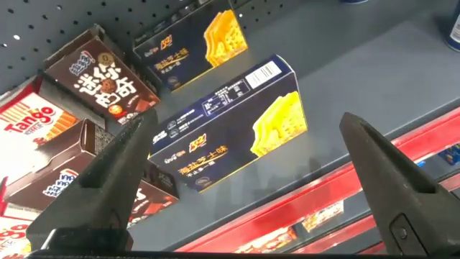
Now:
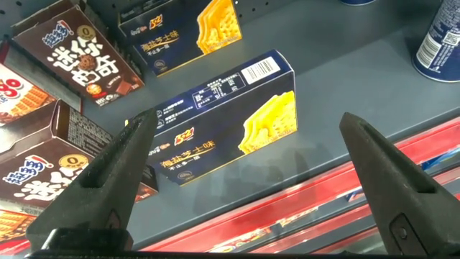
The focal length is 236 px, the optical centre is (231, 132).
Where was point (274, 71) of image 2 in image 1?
[276, 74]
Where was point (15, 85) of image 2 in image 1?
[48, 112]
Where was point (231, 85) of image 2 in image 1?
[236, 91]
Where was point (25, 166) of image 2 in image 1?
[60, 179]
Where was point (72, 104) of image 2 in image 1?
[97, 123]
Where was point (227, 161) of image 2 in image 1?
[242, 165]
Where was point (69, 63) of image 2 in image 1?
[92, 88]
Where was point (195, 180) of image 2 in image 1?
[214, 186]
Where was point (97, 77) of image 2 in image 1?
[117, 98]
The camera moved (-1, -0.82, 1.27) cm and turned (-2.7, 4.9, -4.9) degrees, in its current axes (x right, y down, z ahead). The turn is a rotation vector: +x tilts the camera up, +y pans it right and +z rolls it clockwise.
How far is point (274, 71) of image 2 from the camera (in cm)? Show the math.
Same point in image 1: (276, 74)
Lens distortion: small
Without the rotation = (276, 74) rotated by (2.7, -4.9, 4.9) degrees = (261, 66)
Shift in x = 261 - 274 = -13 px
Pixels from centre = 261 - 231 = 30 px
Depth = (focal length * move right - pixels from centre * move ahead) / shift = (236 * (-1) - 30 * 1.27) / (-13) = (-236 - 38.1) / (-13) = -274.1 / (-13) = 21.1 cm
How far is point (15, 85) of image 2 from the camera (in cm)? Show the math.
Same point in image 1: (48, 112)
Lens distortion: too large to triangulate
Depth by eye ≈ 32.0 cm
